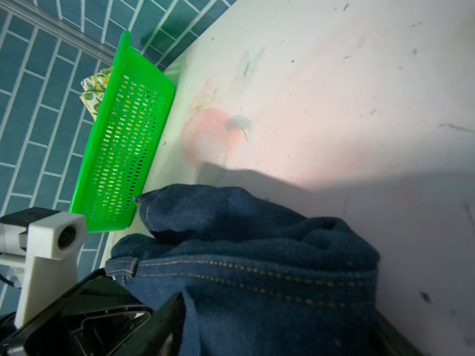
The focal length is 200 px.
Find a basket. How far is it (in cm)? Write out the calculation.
Pixel: (120, 138)
Opposite edges: (91, 233), (148, 60)
Span in pixels = √((148 − 91)² + (233 − 60)²) = 182 px
Actual span ≈ 30.9 cm
Depth = focal length × actual span / span in pixels = 200 × 30.9 / 182 = 34.0 cm
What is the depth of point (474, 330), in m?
0.068
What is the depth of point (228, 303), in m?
0.079
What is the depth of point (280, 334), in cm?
6.8
